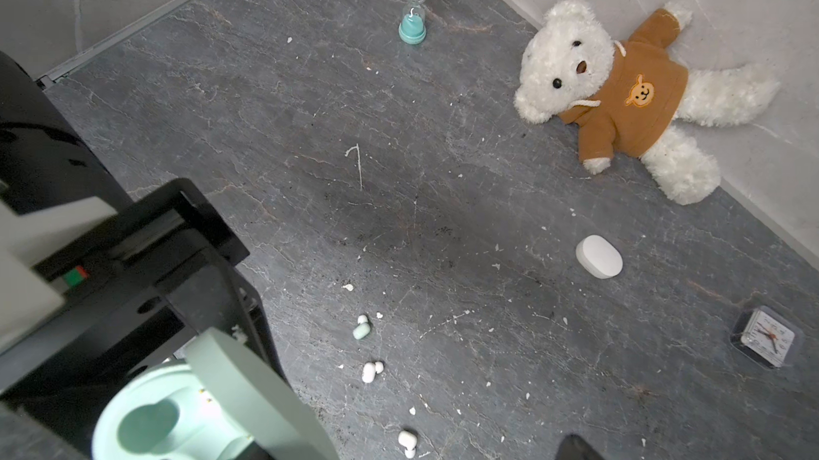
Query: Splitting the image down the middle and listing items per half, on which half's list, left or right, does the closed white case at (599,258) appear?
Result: Right.
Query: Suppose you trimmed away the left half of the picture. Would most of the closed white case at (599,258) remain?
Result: Yes.
